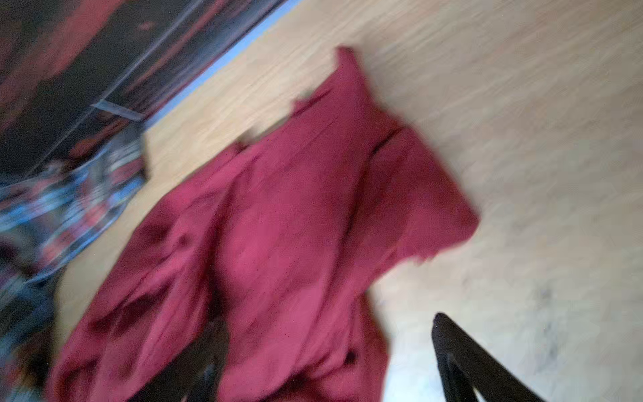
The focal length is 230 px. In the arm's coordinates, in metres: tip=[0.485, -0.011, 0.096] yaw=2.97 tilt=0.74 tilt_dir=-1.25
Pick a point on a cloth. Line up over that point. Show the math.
Cloth: pixel (304, 211)
Going straight down, the gripper lands at: (359, 292)
Offset right in the picture ≈ -0.040 m
Offset up in the picture ≈ 0.053 m
Picture right, in the arm's axes = (cos(yaw), sin(yaw)) = (cos(2.97), sin(2.97)) = (-0.985, 0.171)
Picture up, in the arm's axes = (-sin(yaw), cos(yaw)) = (-0.171, -0.985)
Move = offset right · picture right + offset up · picture up = -0.040 · (-0.985, 0.171) + 0.053 · (-0.171, -0.985) = (0.030, -0.059) m
Target = tip + move = (0.485, -0.011) + (0.030, -0.059) = (0.515, -0.070) m
Distance to move = √(0.030² + (-0.059)²) = 0.066 m
Already lined up (within 0.02 m)? 0.066 ≥ 0.02, so no
